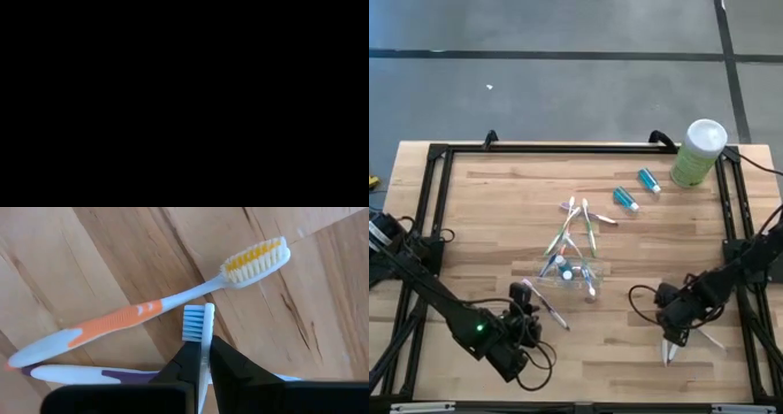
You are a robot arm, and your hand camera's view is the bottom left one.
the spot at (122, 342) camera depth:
0.10 metres
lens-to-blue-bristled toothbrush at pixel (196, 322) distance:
0.09 metres
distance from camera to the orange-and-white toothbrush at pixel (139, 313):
0.09 metres
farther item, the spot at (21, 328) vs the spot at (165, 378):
The spot at (21, 328)
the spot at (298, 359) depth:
0.10 metres
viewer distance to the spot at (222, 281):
0.09 metres
